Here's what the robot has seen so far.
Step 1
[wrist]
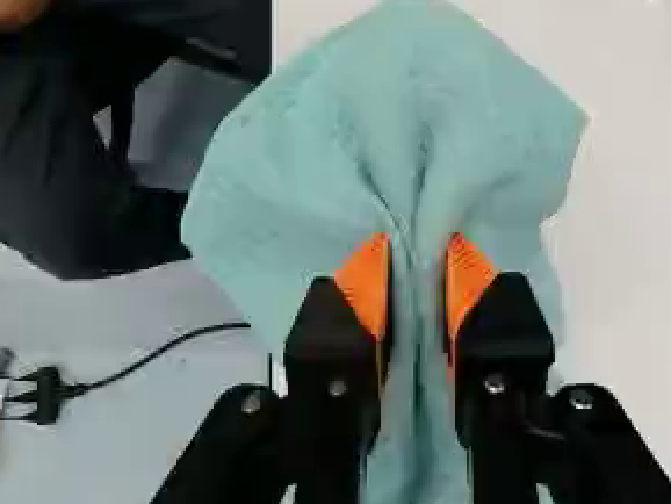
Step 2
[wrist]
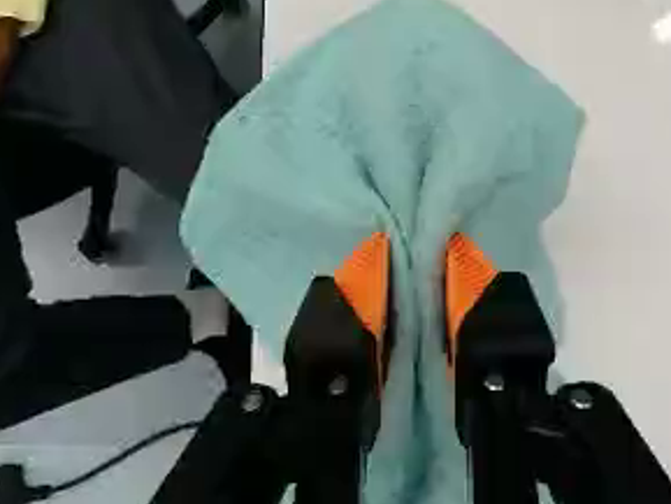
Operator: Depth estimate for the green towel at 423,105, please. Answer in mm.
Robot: Its depth is about 180 millimeters.
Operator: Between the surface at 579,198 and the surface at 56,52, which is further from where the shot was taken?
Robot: My answer is the surface at 56,52.
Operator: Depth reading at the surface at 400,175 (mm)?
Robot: That's 174 millimeters.
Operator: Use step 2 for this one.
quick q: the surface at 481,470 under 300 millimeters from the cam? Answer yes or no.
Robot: Yes.
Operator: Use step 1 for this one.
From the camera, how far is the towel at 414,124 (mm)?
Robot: 175 millimeters.
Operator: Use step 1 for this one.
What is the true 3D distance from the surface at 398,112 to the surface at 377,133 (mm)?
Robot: The distance is about 10 millimeters.
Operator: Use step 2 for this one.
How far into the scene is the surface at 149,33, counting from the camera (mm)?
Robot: Somewhere near 607 millimeters.
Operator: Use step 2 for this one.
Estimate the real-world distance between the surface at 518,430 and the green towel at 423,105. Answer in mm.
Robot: I'd say 106 millimeters.
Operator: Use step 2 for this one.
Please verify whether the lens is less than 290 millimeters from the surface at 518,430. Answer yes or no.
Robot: Yes.
